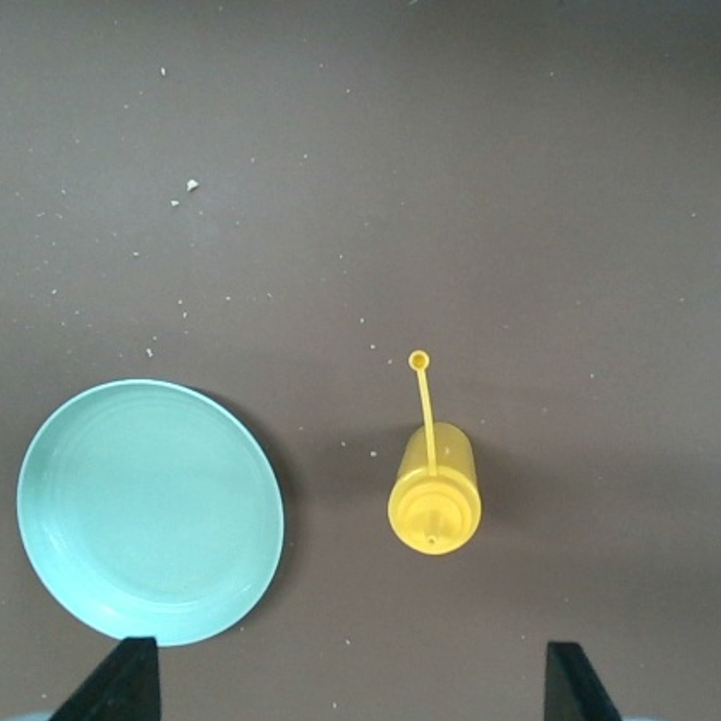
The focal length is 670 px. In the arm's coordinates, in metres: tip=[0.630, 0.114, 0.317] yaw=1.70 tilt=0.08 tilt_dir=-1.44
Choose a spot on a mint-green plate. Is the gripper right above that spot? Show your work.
Mint-green plate: pixel (151, 510)
Where the gripper would land: (406, 493)
Gap right in the picture: about -0.201 m
Gap up in the picture: about -0.050 m
Picture right, in the arm's axes = (cos(yaw), sin(yaw)) = (cos(1.70), sin(1.70)) = (-0.129, 0.992)
Picture up, in the arm's axes = (-sin(yaw), cos(yaw)) = (-0.992, -0.129)
Move = gap right * picture right + gap up * picture up = -0.201 * (-0.129, 0.992) + (-0.050) * (-0.992, -0.129) = (0.076, -0.193) m
New position = tip + move = (0.630, 0.114) + (0.076, -0.193) = (0.706, -0.079) m
Distance to move = sqrt(0.076^2 + (-0.193)^2) = 0.207 m
Lined up (within 0.02 m)? 0.207 >= 0.02, so no
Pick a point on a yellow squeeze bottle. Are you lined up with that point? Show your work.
Yellow squeeze bottle: pixel (435, 507)
Where the gripper would land: (406, 493)
Gap right in the picture: about 0.014 m
Gap up in the picture: about -0.007 m
Picture right, in the arm's axes = (cos(yaw), sin(yaw)) = (cos(1.70), sin(1.70)) = (-0.129, 0.992)
Picture up, in the arm's axes = (-sin(yaw), cos(yaw)) = (-0.992, -0.129)
Move = gap right * picture right + gap up * picture up = 0.014 * (-0.129, 0.992) + (-0.007) * (-0.992, -0.129) = (0.005, 0.015) m
New position = tip + move = (0.630, 0.114) + (0.005, 0.015) = (0.635, 0.129) m
Distance to move = sqrt(0.005^2 + 0.015^2) = 0.016 m
Lined up (within 0.02 m)? 0.016 < 0.02, so yes
